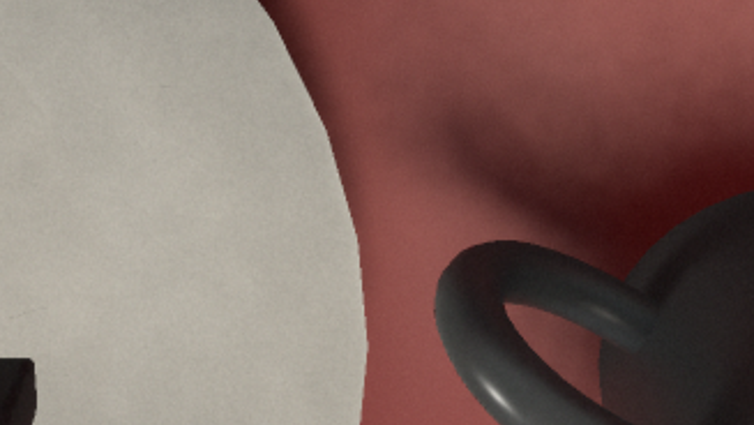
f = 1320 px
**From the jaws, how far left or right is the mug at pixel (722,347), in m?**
0.05 to the right

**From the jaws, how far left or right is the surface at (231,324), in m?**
0.02 to the left

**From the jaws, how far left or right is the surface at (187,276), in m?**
0.03 to the left

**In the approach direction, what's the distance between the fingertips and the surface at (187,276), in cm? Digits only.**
10

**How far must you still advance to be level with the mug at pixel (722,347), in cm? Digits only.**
5

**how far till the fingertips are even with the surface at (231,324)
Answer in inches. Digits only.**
4

